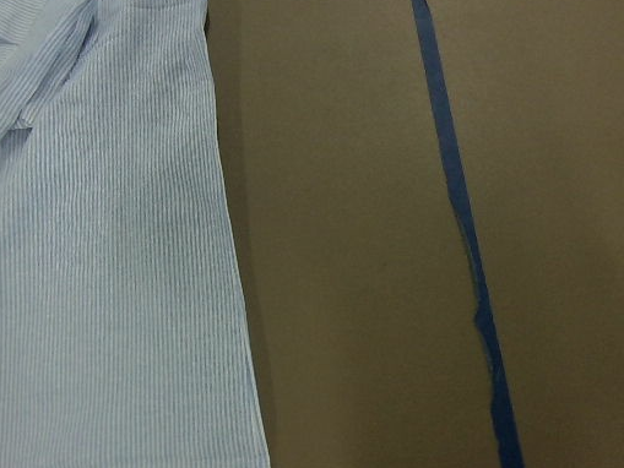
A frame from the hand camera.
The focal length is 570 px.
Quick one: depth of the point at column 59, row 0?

0.368 m

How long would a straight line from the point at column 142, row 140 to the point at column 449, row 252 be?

0.189 m

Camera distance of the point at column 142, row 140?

0.336 m

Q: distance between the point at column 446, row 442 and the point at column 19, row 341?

0.232 m

